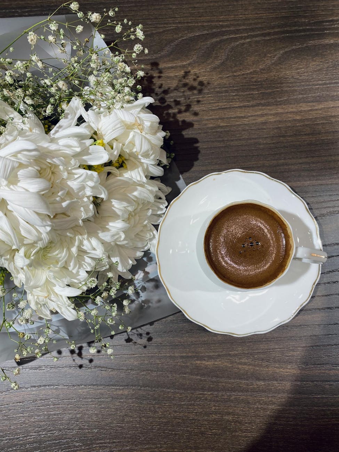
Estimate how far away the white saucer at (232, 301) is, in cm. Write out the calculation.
Endpoints: (155, 253), (325, 253)
Real size ≈ 12.4 cm
Apparent size = 325 - 155 = 170 px
Focal length ≈ 550 px
Depth = focal length × real size / apparent size = 550 × 12.4 / 170 = 40.1 cm
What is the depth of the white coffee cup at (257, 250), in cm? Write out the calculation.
Endpoints: (203, 254), (327, 254)
Real size ≈ 8.6 cm
Apparent size = 327 - 203 = 124 px
Depth = focal length × real size / apparent size = 550 × 8.6 / 124 = 38.1 cm
